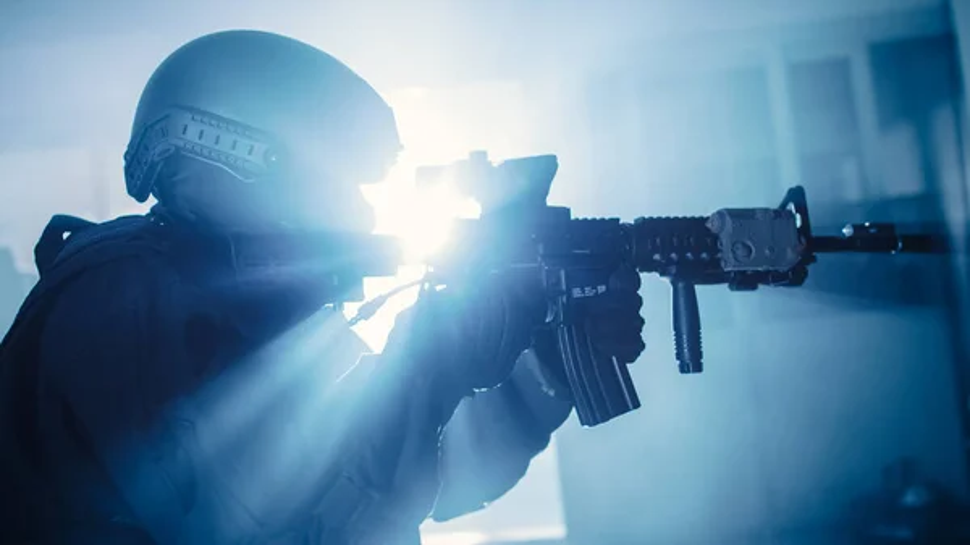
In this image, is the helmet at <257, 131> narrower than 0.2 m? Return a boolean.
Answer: False
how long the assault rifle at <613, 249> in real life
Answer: 0.763 m
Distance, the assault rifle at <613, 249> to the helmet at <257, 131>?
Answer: 0.397 m
